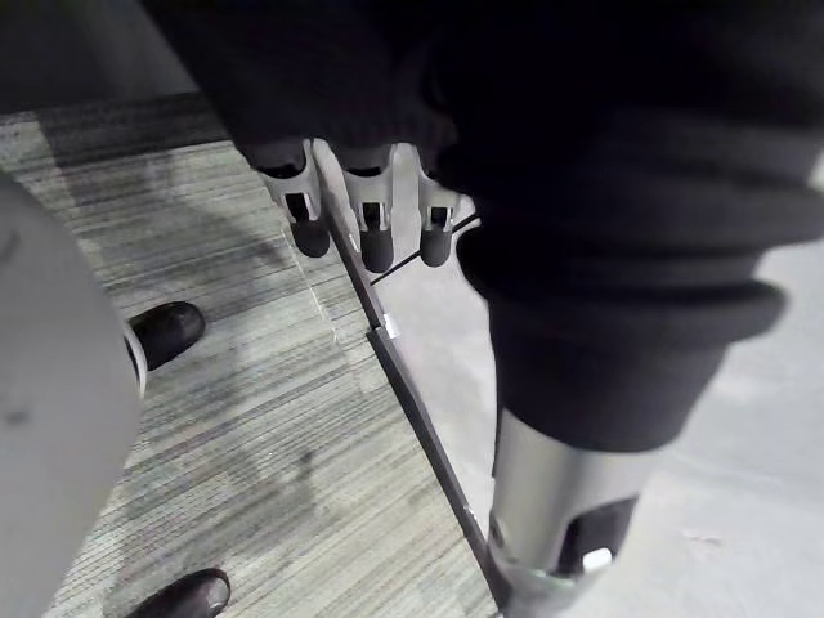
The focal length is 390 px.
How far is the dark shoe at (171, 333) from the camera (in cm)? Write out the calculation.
Actual span ~ 6.8 cm
Opposite edges: (158, 307), (181, 353)
Apparent span = sqrt((181 - 158)**2 + (353 - 307)**2) = 51 px
Distance = focal length * actual span / apparent span = 390 * 6.8 / 51 = 52.0 cm
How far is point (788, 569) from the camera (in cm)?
29.7
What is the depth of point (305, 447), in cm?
61.5
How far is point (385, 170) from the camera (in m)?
0.139
